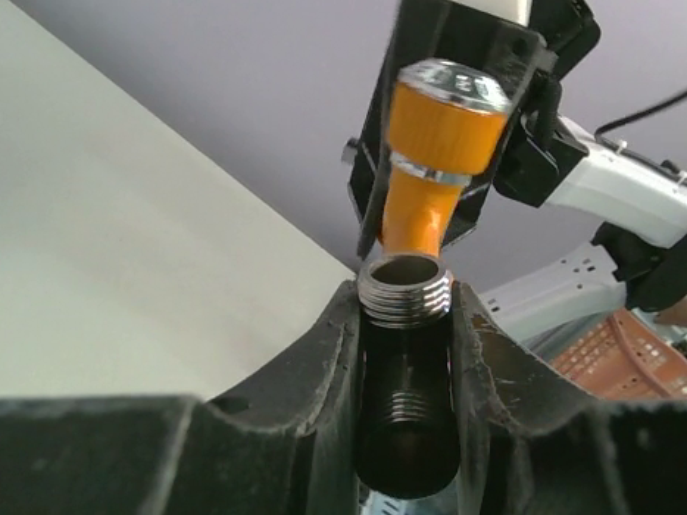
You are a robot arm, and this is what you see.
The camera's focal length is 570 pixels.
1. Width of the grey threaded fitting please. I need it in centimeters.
2.1 cm
